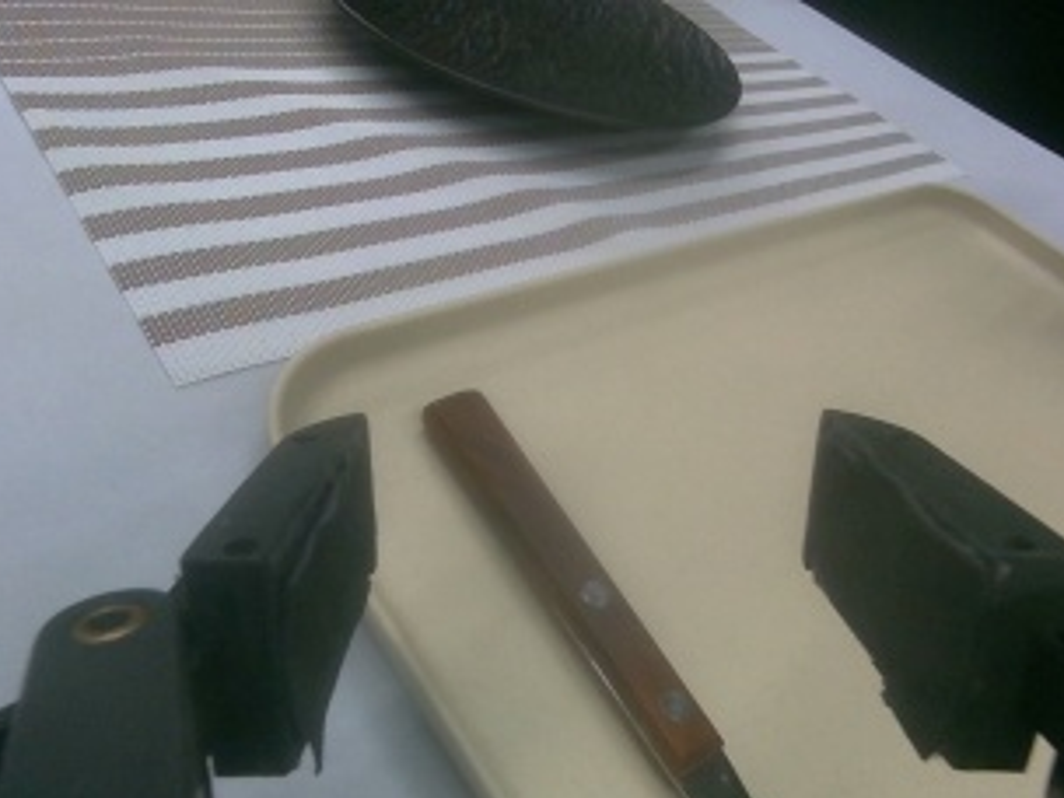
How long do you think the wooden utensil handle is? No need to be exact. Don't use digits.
Ninety-eight millimetres.
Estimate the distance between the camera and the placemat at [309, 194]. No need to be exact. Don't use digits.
Two hundred fifty-one millimetres.
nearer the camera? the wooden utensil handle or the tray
The wooden utensil handle.
